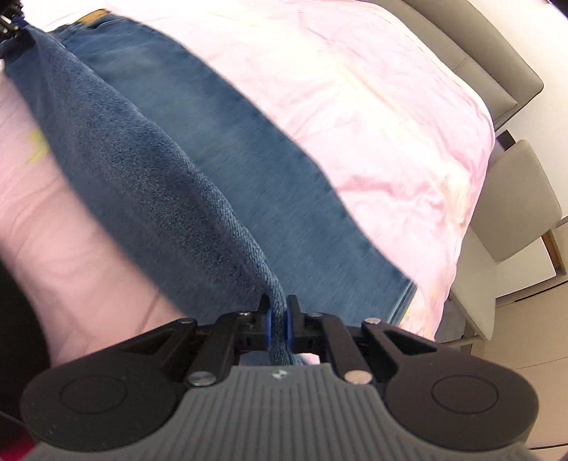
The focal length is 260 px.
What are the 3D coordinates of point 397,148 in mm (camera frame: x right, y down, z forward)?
(245, -185, 488)

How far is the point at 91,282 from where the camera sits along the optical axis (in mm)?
214

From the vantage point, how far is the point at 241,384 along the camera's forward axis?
0.05 metres

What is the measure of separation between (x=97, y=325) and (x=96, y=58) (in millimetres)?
444

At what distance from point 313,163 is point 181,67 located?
30.1cm

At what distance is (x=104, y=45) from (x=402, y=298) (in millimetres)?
701

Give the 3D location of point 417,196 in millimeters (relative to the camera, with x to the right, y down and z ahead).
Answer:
(271, -80, 463)

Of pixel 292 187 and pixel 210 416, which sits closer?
pixel 210 416

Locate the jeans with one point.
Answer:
[199,170]

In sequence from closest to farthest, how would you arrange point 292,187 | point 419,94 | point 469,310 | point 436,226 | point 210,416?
point 210,416
point 292,187
point 436,226
point 419,94
point 469,310

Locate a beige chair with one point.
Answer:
[515,206]

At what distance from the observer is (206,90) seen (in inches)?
14.82

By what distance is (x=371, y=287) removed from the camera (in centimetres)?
34.2

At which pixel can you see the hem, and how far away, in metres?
(405,298), 0.342 metres

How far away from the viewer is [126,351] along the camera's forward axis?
6.5 cm

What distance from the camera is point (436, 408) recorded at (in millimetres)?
41

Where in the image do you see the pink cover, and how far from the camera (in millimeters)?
[373, 106], 553 millimeters

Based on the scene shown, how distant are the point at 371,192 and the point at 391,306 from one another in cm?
19.3

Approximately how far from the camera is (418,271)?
38.2 centimetres

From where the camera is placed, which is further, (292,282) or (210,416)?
(292,282)

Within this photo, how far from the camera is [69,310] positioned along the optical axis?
194mm
